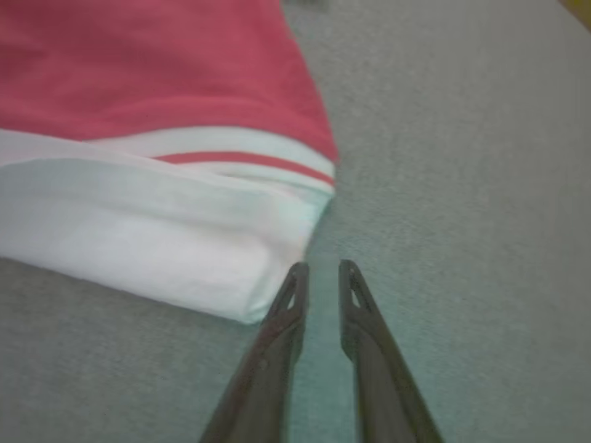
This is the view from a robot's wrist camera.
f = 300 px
**Which object has the greater depth, the surface at [332, 242] or the surface at [562, 336]?**
the surface at [562, 336]

**Nearer to camera: the surface at [280, 82], or the surface at [538, 228]?**
the surface at [280, 82]

**Out of the surface at [324, 304] and the surface at [554, 289], which is closer in?**
the surface at [324, 304]

**What's the range from the camera to the surface at [434, 43]?**
0.209m

**What's the length of the vector from the surface at [280, 82] to the surface at [332, 242]?**
0.080m

